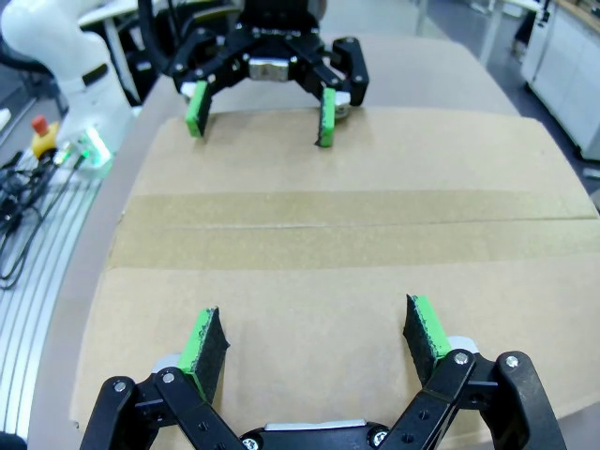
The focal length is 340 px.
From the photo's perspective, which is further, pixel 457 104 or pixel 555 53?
pixel 555 53

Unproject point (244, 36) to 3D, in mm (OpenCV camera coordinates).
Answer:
(-45, -155, 238)

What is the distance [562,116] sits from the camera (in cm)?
162.7

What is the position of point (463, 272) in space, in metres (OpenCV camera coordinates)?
(0.087, 0.022, 0.169)

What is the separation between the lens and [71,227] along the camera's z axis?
51.9 cm

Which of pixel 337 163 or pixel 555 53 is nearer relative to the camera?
pixel 337 163

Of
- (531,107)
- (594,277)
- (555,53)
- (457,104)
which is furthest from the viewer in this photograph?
(531,107)

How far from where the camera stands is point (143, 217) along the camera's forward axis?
0.199 metres

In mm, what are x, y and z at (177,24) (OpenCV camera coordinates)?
(-584, -984, 1344)

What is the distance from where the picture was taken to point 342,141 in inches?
9.34

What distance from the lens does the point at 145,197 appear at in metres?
0.210

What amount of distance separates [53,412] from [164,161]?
24.2 centimetres

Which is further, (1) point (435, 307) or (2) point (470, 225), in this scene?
(2) point (470, 225)

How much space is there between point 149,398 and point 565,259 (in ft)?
0.750

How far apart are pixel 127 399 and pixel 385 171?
0.633 feet

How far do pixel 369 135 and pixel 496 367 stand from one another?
191 millimetres

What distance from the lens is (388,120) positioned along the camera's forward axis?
0.252 m

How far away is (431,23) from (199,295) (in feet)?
11.306

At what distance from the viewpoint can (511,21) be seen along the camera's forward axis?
303.0cm

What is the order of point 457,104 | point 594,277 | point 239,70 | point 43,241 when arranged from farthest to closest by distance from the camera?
point 43,241 > point 457,104 > point 239,70 > point 594,277

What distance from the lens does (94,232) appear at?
33.4cm

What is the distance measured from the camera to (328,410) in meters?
0.127

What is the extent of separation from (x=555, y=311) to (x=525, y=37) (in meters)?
3.475
